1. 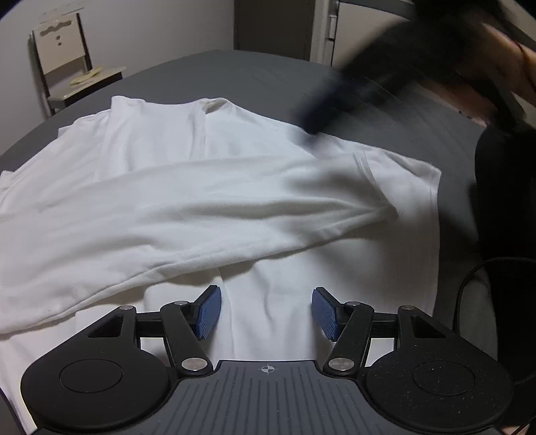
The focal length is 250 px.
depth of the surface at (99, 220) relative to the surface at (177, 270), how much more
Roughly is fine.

3 centimeters.

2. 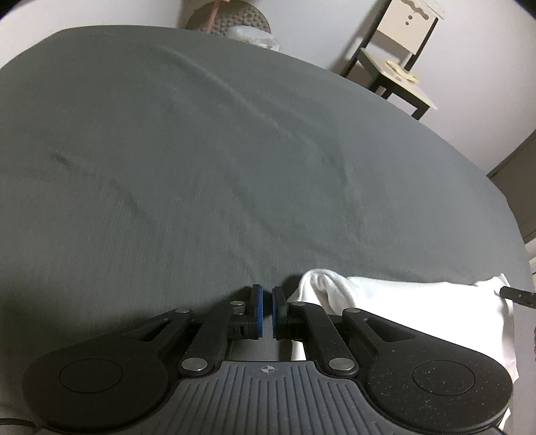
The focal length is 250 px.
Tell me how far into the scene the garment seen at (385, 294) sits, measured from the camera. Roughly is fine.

16 centimeters.

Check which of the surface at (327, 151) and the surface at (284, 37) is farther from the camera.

The surface at (284, 37).

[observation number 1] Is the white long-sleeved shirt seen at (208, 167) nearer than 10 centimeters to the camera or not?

No.

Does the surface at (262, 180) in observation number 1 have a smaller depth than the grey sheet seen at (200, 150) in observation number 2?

No.

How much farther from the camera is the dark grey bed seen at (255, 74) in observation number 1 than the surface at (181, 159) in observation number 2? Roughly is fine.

31 centimeters.

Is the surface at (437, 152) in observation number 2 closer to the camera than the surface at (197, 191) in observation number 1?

No.

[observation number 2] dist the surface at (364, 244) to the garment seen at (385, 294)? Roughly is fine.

5 centimeters.

